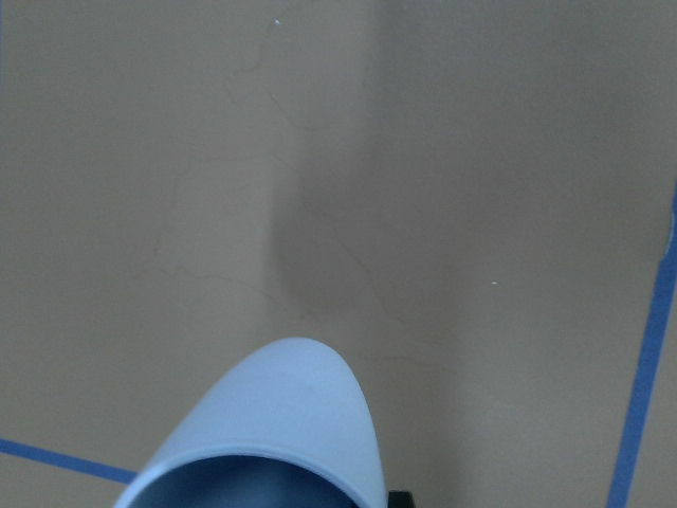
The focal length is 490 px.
Depth-wise, which is further back, point column 145, row 482 or point column 99, row 345?
Options: point column 145, row 482 | point column 99, row 345
=> point column 99, row 345
Find the depth of point column 673, row 84.
Options: 0.055 m | 0.116 m | 0.511 m | 0.244 m
=> 0.244 m
What's the as-the-crow-flies distance from point column 73, row 369 to point column 99, row 345?
Options: 0.027 m | 0.012 m | 0.059 m
=> 0.027 m
Point column 588, row 123 is less than 0.2 m from camera, true?
Options: No | Yes
=> No
What is the depth value of point column 349, row 234?
Options: 0.280 m | 1.054 m | 2.047 m | 0.543 m
=> 0.280 m
For this image, determine the depth of point column 573, row 198.
Options: 0.258 m | 0.407 m | 0.642 m | 0.164 m
=> 0.258 m
Point column 73, row 369 — depth?
Options: 0.878 m | 1.455 m | 0.320 m | 0.530 m
=> 0.320 m
what is distance between point column 349, row 234 and point column 573, row 198
Options: 0.122 m | 0.075 m | 0.197 m
=> 0.122 m
